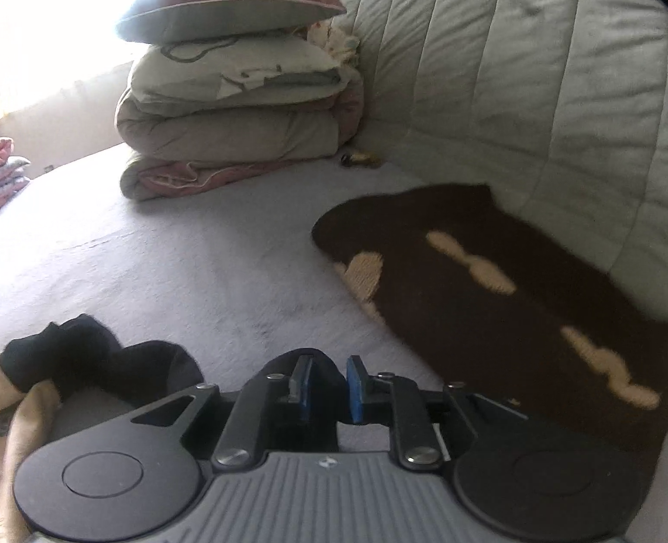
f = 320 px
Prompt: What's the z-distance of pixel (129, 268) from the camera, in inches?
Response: 13.8 inches

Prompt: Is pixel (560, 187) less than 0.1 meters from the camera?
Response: No

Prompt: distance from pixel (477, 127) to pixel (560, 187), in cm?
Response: 16.1 centimeters

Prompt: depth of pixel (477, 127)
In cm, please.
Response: 40.9 centimeters

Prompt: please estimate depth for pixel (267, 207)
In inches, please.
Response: 18.1 inches

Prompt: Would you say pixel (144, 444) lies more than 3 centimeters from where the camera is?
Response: Yes

